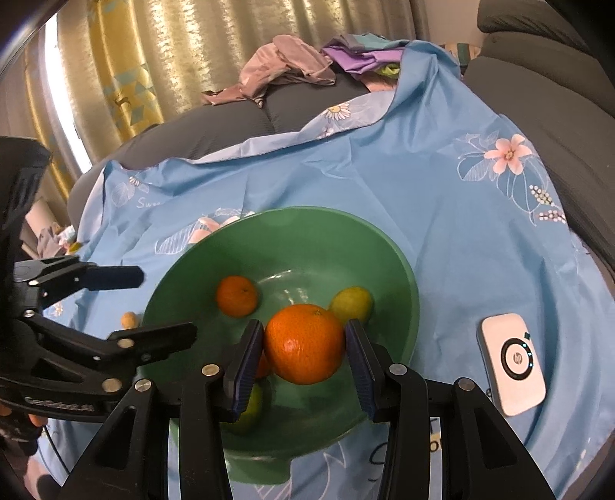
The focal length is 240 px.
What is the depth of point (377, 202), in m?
0.34
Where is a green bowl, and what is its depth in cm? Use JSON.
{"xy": [302, 254], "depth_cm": 23.7}
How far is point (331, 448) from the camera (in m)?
0.13
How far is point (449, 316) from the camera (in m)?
0.19
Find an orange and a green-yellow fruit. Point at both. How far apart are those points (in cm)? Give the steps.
Orange: pixel (304, 335), depth: about 10.8 cm
Green-yellow fruit: pixel (353, 302), depth: about 18.6 cm
Difference in the image plane: about 3.9 cm
Depth difference = 18.6 - 10.8 = 7.8 cm
Straight-line distance = sqrt(difference in the image plane^2 + depth difference^2) = sqrt(3.9^2 + 7.8^2) = 8.7 cm
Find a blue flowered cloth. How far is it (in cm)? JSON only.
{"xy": [421, 160], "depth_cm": 43.1}
